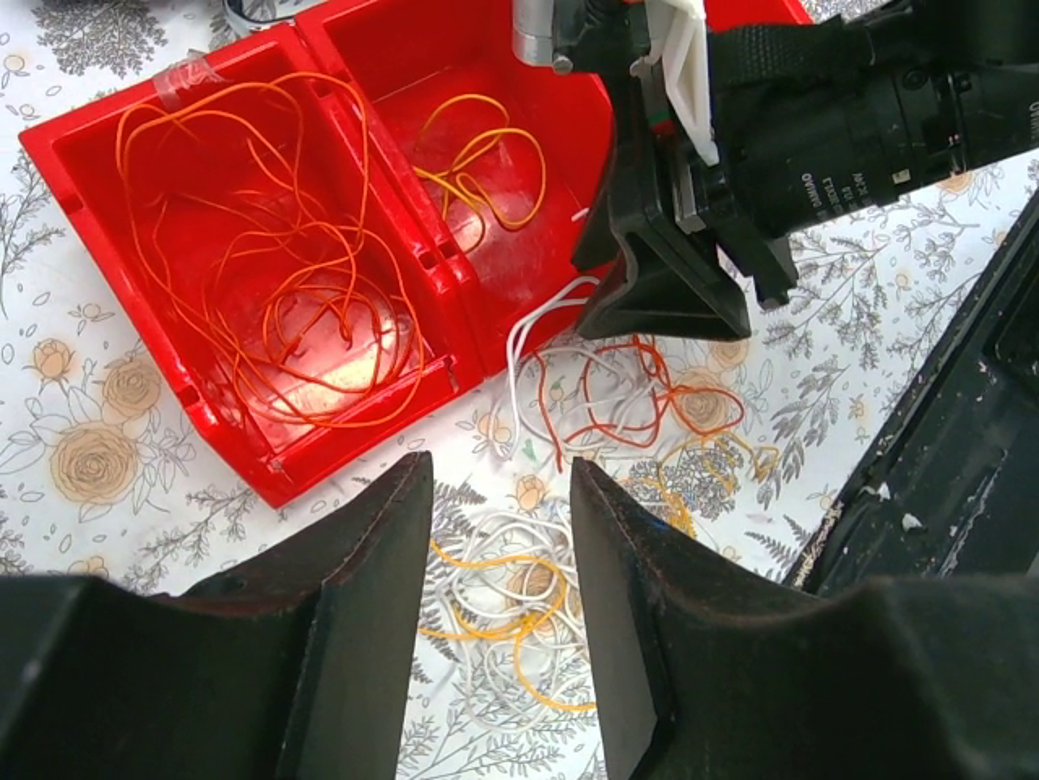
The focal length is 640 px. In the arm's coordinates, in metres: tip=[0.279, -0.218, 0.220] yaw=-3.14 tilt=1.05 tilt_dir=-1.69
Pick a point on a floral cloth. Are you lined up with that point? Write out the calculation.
Floral cloth: pixel (114, 491)
Going straight down, the gripper lands at: (425, 486)
Gap right in the image ≈ -0.153 m
Gap up in the image ≈ -0.004 m
Image right, in the arm's axes = (cos(yaw), sin(yaw)) = (cos(-3.14), sin(-3.14)) = (-1.000, -0.002)
Image up, in the arm's axes = (-sin(yaw), cos(yaw)) = (0.002, -1.000)
Move = gap right × image right + gap up × image up = -0.153 × (-1.000, -0.002) + (-0.004) × (0.002, -1.000) = (0.153, 0.004) m
New position = tip + move = (0.279, -0.218) + (0.153, 0.004) = (0.432, -0.214) m
Length of the move = √(0.153² + 0.004²) = 0.153 m
Lined up (within 0.02 m)? 0.153 ≥ 0.02, so no
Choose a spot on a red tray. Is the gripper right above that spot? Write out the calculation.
Red tray: pixel (409, 56)
Going straight down, the gripper lands at: (425, 486)
Gap right in the image ≈ -0.019 m
Gap up in the image ≈ 0.224 m
Image right, in the arm's axes = (cos(yaw), sin(yaw)) = (cos(-3.14), sin(-3.14)) = (-1.000, -0.002)
Image up, in the arm's axes = (-sin(yaw), cos(yaw)) = (0.002, -1.000)
Move = gap right × image right + gap up × image up = -0.019 × (-1.000, -0.002) + 0.224 × (0.002, -1.000) = (0.019, -0.224) m
New position = tip + move = (0.279, -0.218) + (0.019, -0.224) = (0.298, -0.442) m
Length of the move = √(0.019² + (-0.224)²) = 0.225 m
Lined up (within 0.02 m)? 0.225 ≥ 0.02, so no
